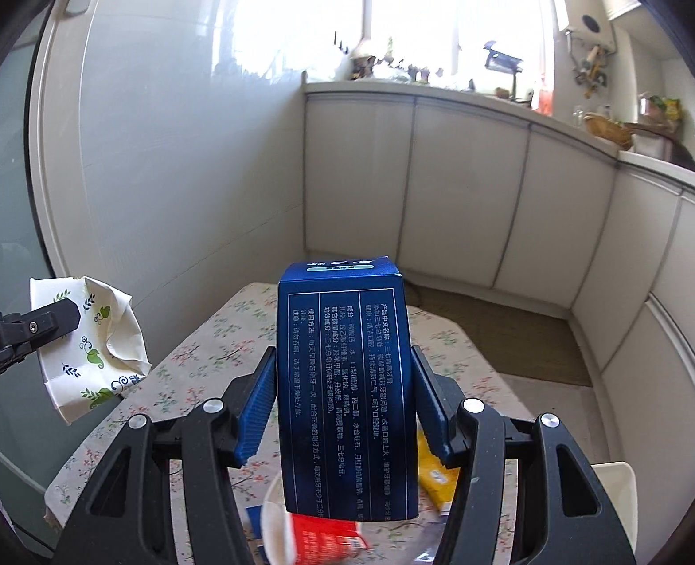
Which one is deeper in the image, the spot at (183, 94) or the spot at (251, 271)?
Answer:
The spot at (251, 271) is the more distant one.
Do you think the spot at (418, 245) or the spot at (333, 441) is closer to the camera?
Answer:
Looks like the spot at (333, 441).
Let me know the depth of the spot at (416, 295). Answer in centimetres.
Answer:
Looks like 105.9 centimeters.
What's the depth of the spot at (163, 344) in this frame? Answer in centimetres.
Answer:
Maybe 52.9 centimeters.
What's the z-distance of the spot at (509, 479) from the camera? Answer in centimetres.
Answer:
Roughly 23.8 centimeters from the viewpoint.
